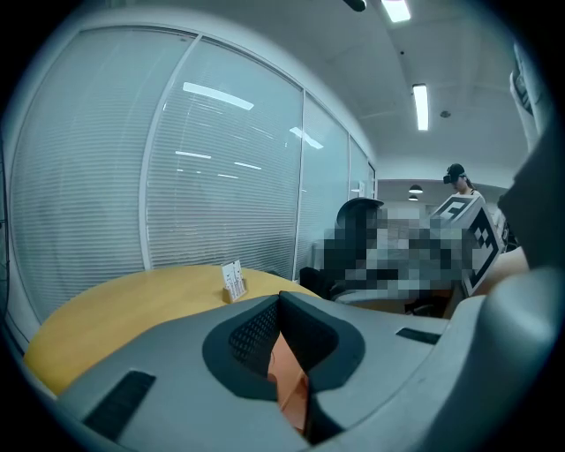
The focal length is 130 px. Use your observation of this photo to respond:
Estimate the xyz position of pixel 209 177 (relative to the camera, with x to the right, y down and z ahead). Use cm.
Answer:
(-44.5, -29.2, 72.2)

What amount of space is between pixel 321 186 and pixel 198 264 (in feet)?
4.71

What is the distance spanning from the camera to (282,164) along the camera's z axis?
3.555 feet

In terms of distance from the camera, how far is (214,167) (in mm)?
731

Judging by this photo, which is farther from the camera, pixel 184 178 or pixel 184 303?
pixel 184 178

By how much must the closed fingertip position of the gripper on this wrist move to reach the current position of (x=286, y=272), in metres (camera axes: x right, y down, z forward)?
(0.023, 0.402, 1.157)

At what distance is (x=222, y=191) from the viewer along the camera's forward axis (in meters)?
0.79

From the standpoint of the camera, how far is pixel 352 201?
592 millimetres

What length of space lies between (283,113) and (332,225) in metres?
1.47

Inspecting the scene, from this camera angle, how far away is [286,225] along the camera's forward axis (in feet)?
3.91

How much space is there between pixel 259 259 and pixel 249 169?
694mm

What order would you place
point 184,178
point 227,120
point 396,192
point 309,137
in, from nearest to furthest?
1. point 184,178
2. point 227,120
3. point 309,137
4. point 396,192

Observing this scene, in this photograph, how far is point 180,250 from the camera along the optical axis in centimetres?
65.3

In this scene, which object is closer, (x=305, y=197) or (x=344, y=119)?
(x=305, y=197)

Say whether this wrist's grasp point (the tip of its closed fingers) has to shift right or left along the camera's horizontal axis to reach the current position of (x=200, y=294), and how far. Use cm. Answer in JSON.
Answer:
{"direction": "left", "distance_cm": 32.5}

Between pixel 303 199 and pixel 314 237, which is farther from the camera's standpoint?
pixel 314 237

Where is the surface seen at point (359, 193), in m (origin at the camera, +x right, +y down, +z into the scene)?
(1.600, -0.678, 2.530)

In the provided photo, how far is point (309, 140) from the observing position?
4.177 feet

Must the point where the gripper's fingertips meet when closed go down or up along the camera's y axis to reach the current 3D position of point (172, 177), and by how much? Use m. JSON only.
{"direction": "up", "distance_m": 0.323}

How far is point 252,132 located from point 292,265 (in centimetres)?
122.6

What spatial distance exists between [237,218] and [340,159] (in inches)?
69.91

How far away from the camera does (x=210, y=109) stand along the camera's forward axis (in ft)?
2.07

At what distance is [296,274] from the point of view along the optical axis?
1374 mm

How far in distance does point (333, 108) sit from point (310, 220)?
1883 mm

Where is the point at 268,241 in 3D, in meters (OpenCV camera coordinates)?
(-0.118, 0.126, 1.080)

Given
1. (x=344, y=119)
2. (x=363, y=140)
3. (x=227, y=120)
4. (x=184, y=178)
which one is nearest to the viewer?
(x=184, y=178)

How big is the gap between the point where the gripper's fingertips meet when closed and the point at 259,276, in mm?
581
